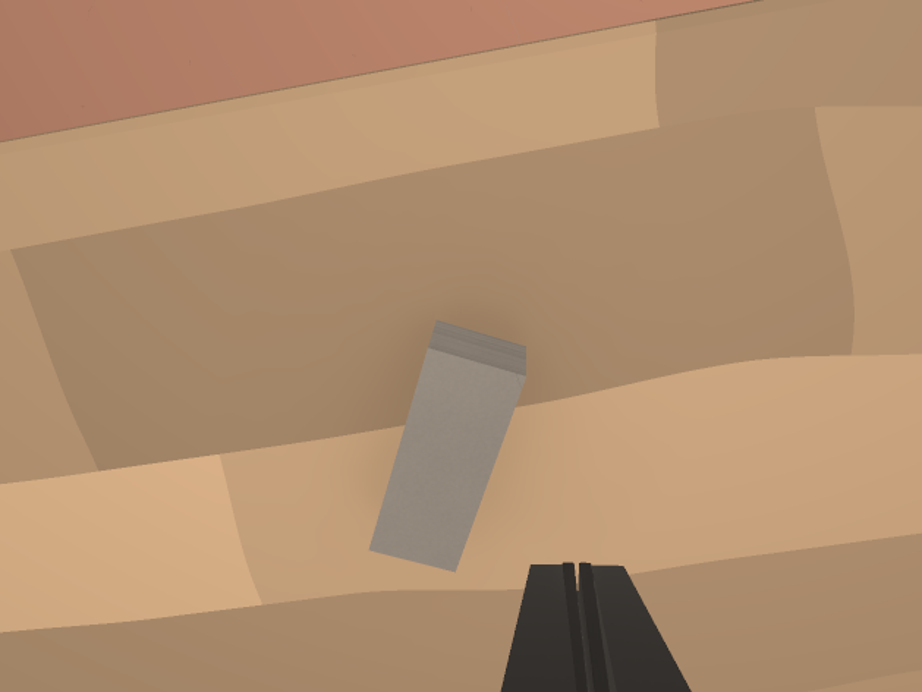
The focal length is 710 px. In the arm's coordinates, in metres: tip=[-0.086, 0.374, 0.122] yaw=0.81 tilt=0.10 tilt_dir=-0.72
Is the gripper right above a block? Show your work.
Block: pixel (449, 444)
Spot straight below the gripper: (565, 468)
Offset right in the picture ≈ -0.024 m
Offset up in the picture ≈ 0.014 m
Picture right, in the arm's axes = (cos(yaw), sin(yaw)) = (cos(0.81), sin(0.81)) = (0.689, 0.724)
Picture up, in the arm's axes = (-sin(yaw), cos(yaw)) = (-0.724, 0.689)
Move = offset right · picture right + offset up · picture up = -0.024 · (0.689, 0.724) + 0.014 · (-0.724, 0.689) = (-0.027, -0.008) m
Target = tip + move = (-0.086, 0.374) + (-0.027, -0.008) = (-0.113, 0.366) m
Distance to move = √((-0.027)² + (-0.008)²) = 0.028 m
Lined up (within 0.02 m)? 0.028 ≥ 0.02, so no
